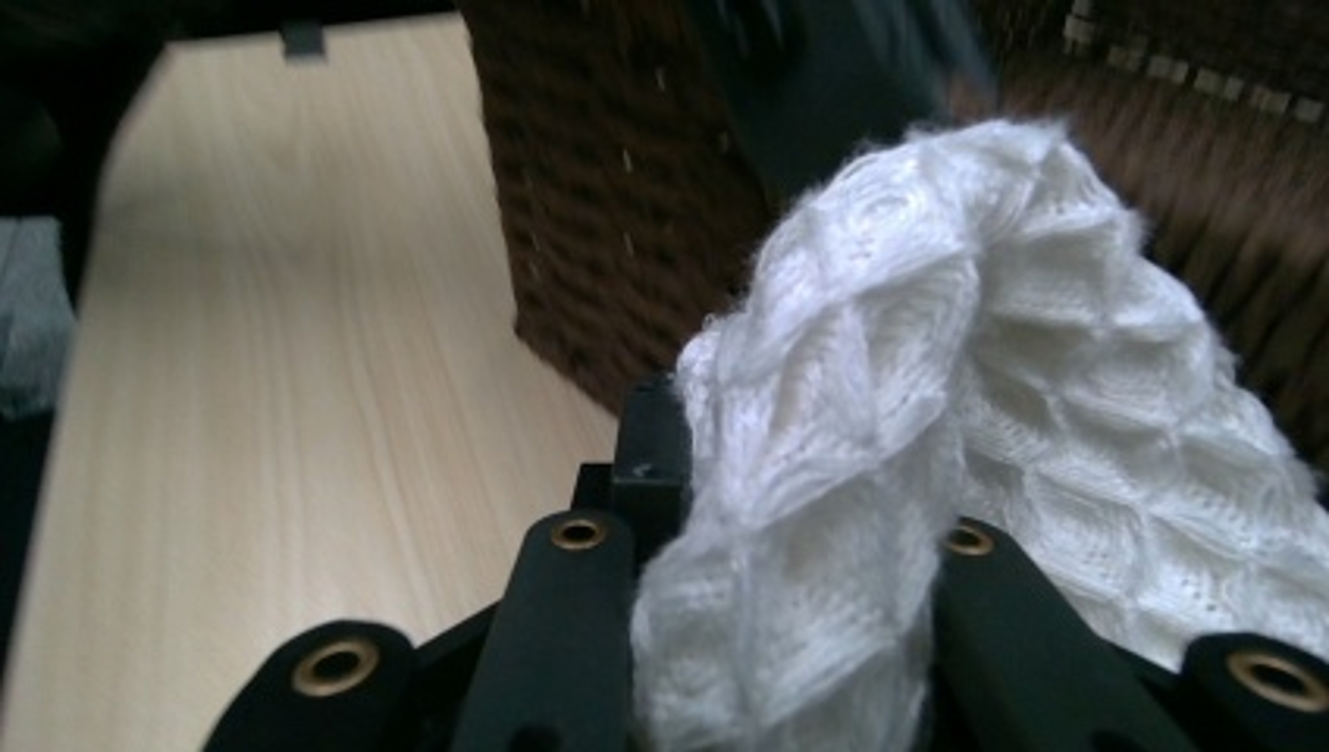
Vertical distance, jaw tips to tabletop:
7 centimetres
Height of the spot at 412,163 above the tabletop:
0 centimetres
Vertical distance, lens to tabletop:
16 centimetres
